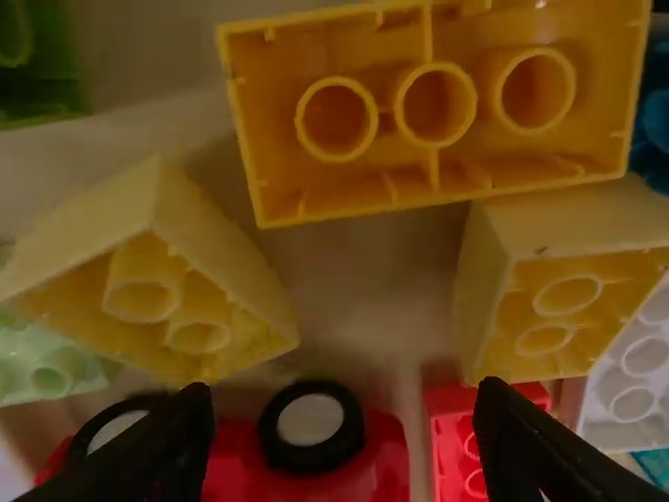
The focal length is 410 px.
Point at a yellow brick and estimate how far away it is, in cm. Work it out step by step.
Location: (431, 178)
Edges: (235, 127), (641, 70)
Span in pixels = √((641 - 235)² + (127 - 70)²) = 410 px
Physical span ≈ 7.2 cm
Depth = focal length · physical span / span in pixels = 410 · 7.2 / 410 = 7.2 cm
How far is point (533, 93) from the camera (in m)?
0.078
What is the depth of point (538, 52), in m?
0.071
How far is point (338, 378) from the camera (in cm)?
12.3
